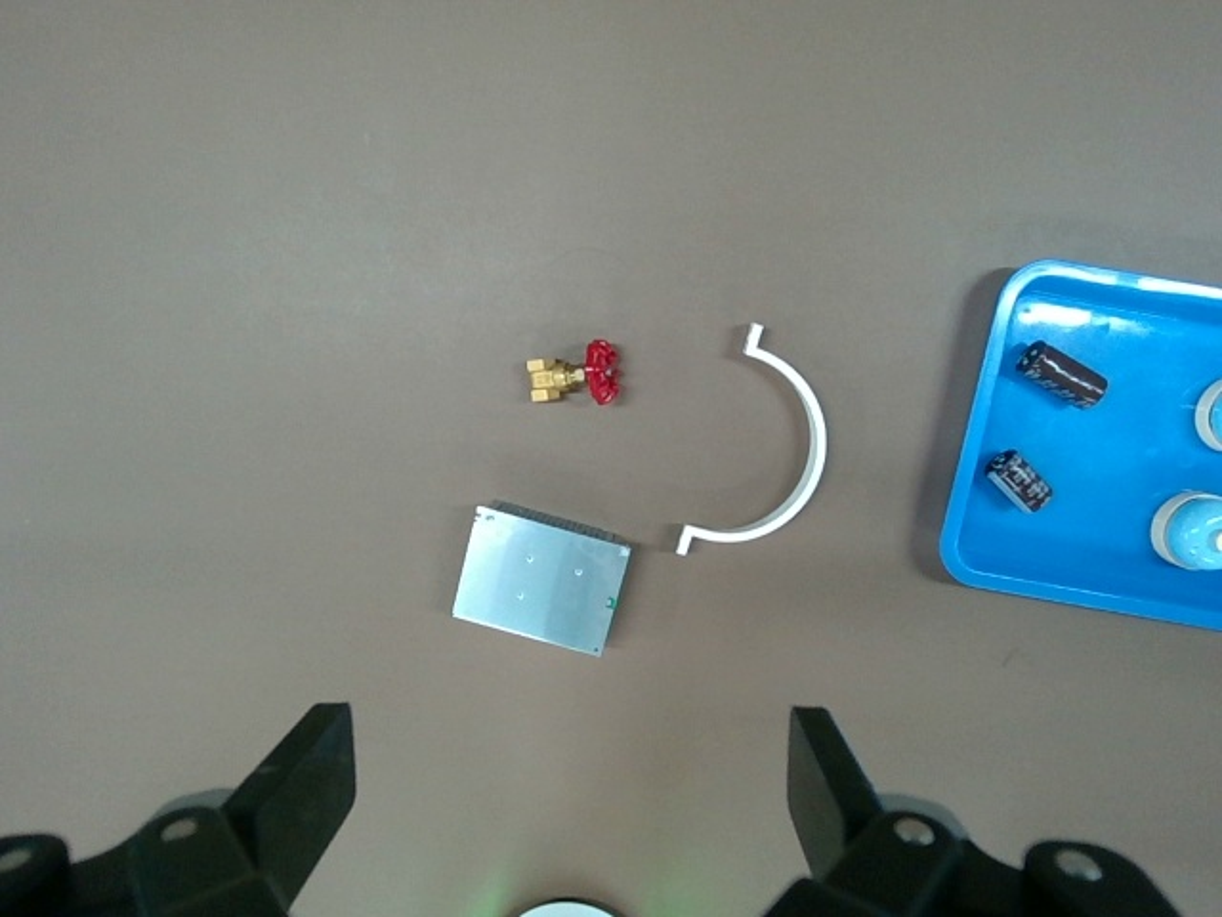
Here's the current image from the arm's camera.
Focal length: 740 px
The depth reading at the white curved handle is 23.7 inches.
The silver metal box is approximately 5.1 inches in width.
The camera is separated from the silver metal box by 24.0 inches.
